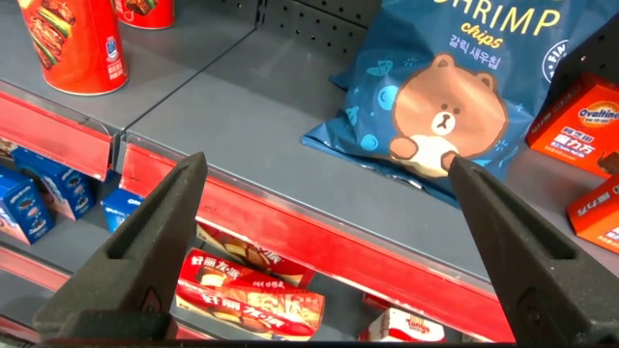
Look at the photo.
Which is the closer of the two, the surface at (x=547, y=29) or the surface at (x=284, y=87)?

the surface at (x=547, y=29)

the surface at (x=464, y=32) vs the surface at (x=460, y=191), which is further away

the surface at (x=464, y=32)

How far is the surface at (x=338, y=87) located from the surface at (x=132, y=35) (metres)?

0.258 m

Am I right that the surface at (x=160, y=246) is closer to the camera than the surface at (x=132, y=35), or not? Yes or no?

yes

If you stretched a string from the surface at (x=284, y=87) straight to the surface at (x=160, y=246), how long would it be (metres)?

0.326 m

Say how far the surface at (x=464, y=32) is from the surface at (x=460, y=191). (in metres)

0.202 m

